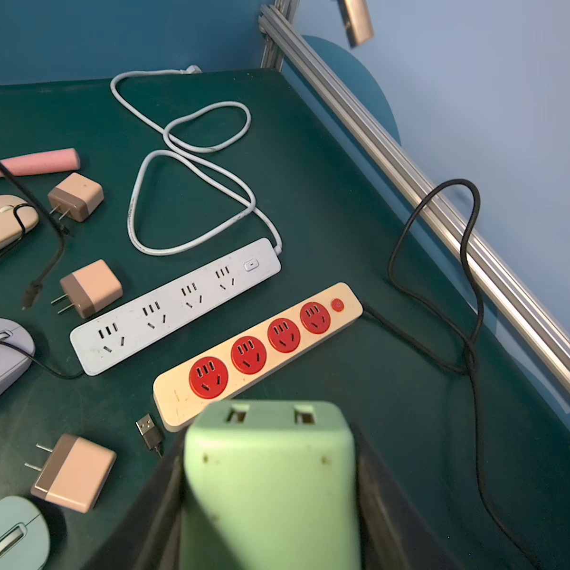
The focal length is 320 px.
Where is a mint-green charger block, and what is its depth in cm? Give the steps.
Position in the image: (268, 511)
Edge pixels: (186, 485), (355, 485)
Span in the image = 355 - 186 = 169 px
True span: about 4.1 cm
Depth = focal length * true span / span in the image = 320 * 4.1 / 169 = 7.8 cm
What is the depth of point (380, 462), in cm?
8.5
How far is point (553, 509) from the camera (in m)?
0.36
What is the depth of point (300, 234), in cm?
48.4
